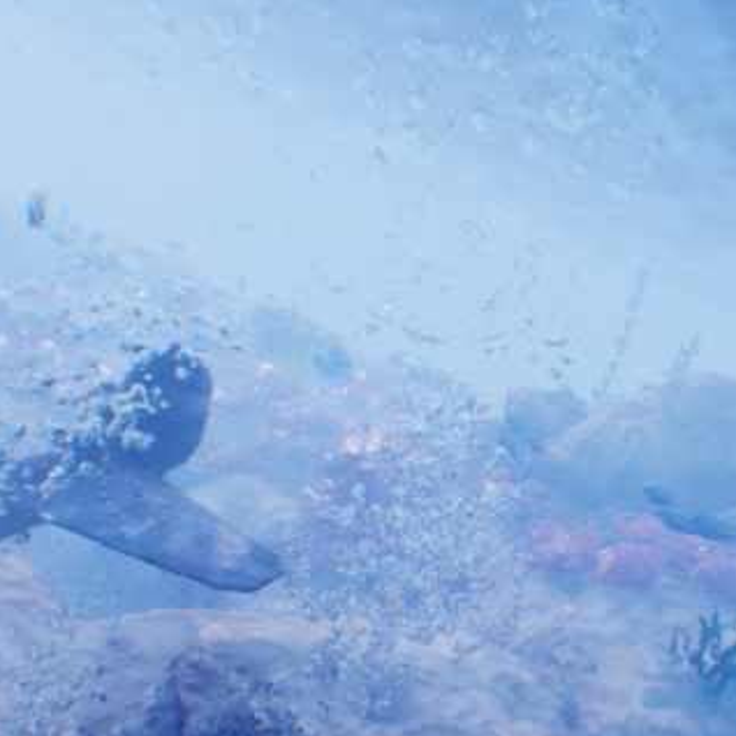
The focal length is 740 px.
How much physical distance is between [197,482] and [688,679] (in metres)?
12.4

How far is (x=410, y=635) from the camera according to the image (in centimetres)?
1002

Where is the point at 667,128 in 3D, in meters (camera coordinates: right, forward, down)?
(9.29, 22.96, -7.23)

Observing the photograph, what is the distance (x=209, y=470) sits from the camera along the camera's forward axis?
19095 mm

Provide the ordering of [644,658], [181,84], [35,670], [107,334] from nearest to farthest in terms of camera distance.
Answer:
[35,670]
[644,658]
[107,334]
[181,84]

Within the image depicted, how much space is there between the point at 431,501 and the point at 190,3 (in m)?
26.0

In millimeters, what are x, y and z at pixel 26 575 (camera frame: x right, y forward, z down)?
(-3657, 8739, 2358)

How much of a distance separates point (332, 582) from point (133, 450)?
6.80m

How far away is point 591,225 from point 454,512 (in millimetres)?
31119

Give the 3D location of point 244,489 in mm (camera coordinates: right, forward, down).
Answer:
(-2832, 18362, 3029)

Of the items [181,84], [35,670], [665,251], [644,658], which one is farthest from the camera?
[181,84]

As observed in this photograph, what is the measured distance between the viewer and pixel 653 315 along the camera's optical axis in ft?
244

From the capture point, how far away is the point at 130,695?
731 centimetres

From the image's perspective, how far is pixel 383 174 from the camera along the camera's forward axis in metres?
58.4

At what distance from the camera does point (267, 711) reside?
640cm

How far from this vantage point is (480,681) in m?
9.23

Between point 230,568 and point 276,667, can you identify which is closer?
point 230,568

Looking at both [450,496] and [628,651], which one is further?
[450,496]

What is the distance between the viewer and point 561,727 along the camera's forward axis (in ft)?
29.3

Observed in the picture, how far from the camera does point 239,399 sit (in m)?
21.7

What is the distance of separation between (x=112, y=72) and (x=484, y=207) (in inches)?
1280

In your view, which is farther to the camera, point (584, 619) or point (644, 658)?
point (584, 619)

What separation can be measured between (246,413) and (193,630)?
13667 mm
